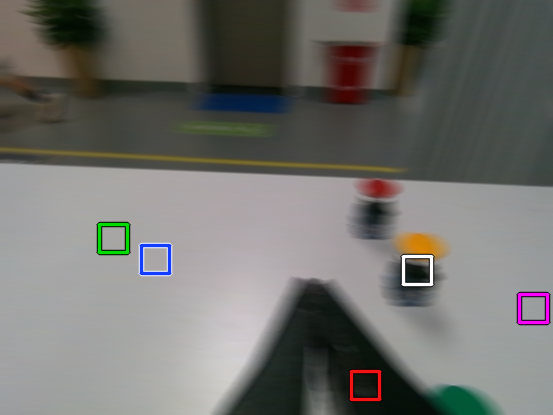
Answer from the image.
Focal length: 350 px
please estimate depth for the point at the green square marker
455 mm
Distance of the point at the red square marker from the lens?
62 mm
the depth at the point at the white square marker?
333 mm
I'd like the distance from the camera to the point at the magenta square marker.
364 mm
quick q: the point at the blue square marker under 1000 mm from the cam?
yes
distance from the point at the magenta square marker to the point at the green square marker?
504 mm
